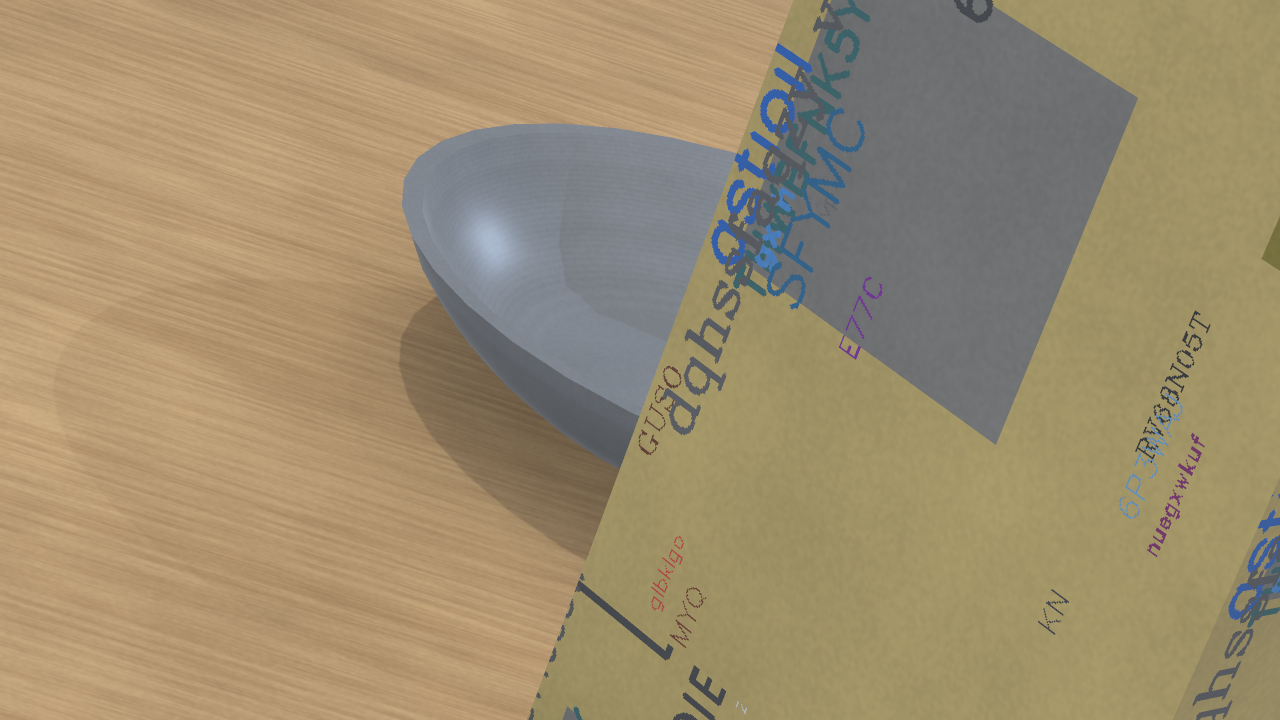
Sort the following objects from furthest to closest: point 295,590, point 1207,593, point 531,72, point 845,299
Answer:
point 531,72
point 295,590
point 845,299
point 1207,593

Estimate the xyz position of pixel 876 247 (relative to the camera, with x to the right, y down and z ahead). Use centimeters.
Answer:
(2.3, -1.1, 39.9)

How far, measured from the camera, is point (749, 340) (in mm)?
412

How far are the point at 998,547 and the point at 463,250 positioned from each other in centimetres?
20.2

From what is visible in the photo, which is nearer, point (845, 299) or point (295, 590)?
point (845, 299)

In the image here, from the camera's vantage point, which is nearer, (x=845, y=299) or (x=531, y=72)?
(x=845, y=299)

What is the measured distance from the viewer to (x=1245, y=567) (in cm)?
37.3

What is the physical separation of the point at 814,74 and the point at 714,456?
41 mm

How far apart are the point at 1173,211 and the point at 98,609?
0.524 feet

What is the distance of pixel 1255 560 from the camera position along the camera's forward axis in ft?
1.224

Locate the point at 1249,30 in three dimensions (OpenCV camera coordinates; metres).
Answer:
(0.055, -0.030, 0.367)

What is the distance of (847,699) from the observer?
0.406 meters

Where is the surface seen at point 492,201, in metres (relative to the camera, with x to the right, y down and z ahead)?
(-0.021, -0.023, 0.595)

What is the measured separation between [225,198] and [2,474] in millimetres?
108

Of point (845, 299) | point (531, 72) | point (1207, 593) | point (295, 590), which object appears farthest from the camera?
point (531, 72)

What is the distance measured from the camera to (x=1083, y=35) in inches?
14.97

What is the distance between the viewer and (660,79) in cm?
71.2

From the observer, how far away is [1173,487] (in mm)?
376

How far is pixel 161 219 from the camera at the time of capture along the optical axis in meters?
0.587

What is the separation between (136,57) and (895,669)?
0.272 metres

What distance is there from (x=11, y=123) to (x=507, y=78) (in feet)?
0.368

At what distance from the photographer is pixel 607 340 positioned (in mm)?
591
